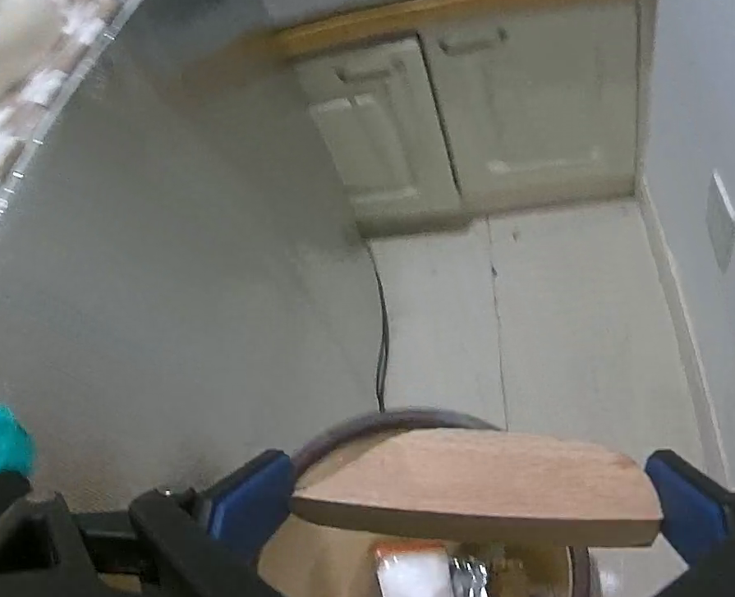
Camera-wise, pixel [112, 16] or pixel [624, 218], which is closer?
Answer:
pixel [112, 16]
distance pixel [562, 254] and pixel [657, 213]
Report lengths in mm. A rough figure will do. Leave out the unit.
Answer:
199
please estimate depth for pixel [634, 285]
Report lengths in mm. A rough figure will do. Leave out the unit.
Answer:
1028
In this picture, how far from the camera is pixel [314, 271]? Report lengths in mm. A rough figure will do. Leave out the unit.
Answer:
863
